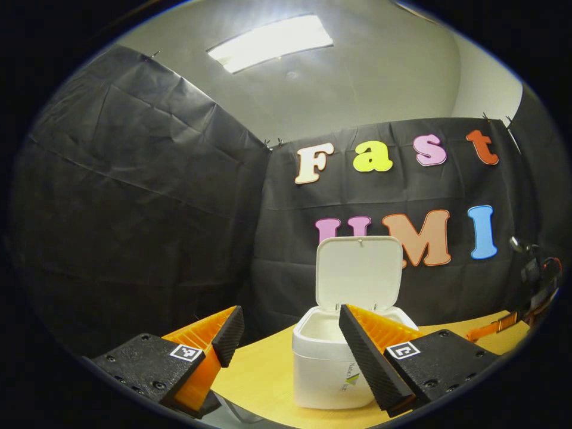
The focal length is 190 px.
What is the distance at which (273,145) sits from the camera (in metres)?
1.467

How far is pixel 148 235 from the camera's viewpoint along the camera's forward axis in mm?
547

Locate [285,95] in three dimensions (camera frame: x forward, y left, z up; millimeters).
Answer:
(1841, 23, 1627)

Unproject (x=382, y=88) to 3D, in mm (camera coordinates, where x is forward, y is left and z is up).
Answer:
(1389, -1025, 1549)

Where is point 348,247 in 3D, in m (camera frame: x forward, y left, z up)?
(0.399, -0.140, -0.084)

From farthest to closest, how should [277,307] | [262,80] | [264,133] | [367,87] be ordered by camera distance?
1. [264,133]
2. [262,80]
3. [367,87]
4. [277,307]

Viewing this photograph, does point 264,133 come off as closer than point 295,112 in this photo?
No

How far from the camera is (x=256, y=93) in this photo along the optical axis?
73.07 inches

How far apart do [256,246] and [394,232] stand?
85.2 cm

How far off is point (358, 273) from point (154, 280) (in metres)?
0.685

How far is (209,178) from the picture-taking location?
0.846 meters

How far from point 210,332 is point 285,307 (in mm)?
1112

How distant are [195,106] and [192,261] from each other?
832 mm

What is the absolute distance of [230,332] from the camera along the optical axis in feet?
0.317

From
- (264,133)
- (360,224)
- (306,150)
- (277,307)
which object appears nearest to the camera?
(360,224)

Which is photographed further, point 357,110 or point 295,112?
point 295,112

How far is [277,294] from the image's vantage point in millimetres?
1085

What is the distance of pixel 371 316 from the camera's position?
0.103 m

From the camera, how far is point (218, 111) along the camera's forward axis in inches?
33.65

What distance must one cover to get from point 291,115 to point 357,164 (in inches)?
64.79

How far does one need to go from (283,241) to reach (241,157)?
63.4 cm

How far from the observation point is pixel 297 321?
979 millimetres

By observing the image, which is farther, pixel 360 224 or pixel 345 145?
pixel 345 145
